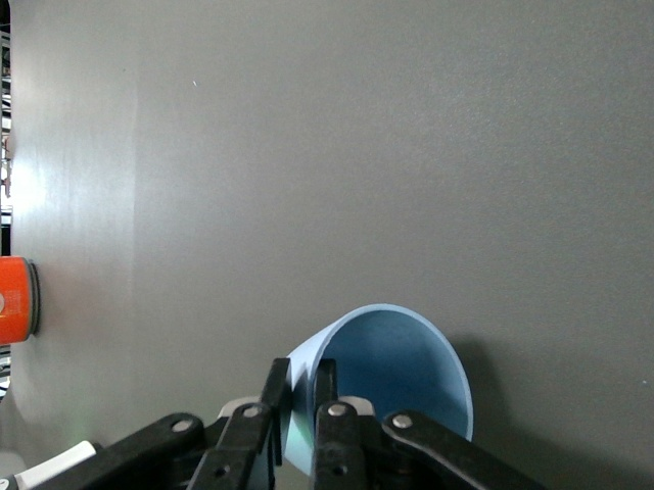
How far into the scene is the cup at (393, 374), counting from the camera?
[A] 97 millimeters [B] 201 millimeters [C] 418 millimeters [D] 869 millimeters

[B] 201 millimeters

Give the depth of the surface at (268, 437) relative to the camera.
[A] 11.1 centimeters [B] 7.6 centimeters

[A] 11.1 centimeters

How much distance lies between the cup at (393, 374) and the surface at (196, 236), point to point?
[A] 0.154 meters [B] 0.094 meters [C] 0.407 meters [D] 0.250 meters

[D] 0.250 meters

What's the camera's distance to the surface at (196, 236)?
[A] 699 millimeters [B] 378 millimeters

[B] 378 millimeters

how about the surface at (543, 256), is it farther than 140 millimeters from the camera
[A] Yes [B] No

[A] Yes

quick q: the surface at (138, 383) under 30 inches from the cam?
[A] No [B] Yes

[B] Yes

